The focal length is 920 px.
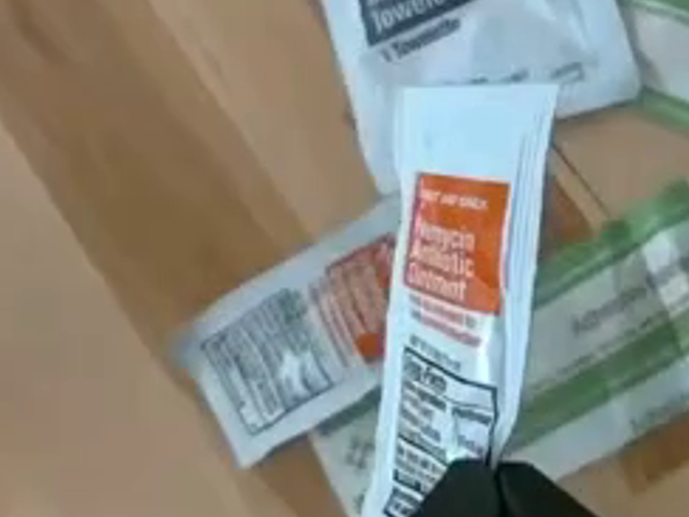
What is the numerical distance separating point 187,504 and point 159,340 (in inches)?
1.35

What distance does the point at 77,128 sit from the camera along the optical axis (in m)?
0.20

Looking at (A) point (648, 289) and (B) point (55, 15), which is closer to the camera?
(A) point (648, 289)

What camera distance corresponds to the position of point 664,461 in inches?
5.88

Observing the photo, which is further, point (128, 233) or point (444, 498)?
point (128, 233)

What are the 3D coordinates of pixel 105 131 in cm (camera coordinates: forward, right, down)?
(19.7, -4.8, -2.6)

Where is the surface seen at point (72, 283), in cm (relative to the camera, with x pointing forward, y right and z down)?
(20.1, -5.7, 0.6)

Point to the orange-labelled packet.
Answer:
[427, 450]

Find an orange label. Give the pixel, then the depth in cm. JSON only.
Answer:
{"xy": [453, 286], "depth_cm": 12.1}

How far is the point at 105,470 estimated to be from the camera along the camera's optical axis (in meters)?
0.20

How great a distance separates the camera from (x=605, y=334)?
0.501 ft

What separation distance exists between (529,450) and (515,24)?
0.242ft

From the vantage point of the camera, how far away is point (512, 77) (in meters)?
0.16

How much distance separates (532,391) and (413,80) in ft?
0.19

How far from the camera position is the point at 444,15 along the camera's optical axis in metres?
0.16

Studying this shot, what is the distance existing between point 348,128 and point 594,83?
0.152 ft

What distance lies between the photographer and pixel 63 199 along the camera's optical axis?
0.20 m

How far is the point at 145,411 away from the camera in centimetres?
19.3

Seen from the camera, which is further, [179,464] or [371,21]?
[179,464]
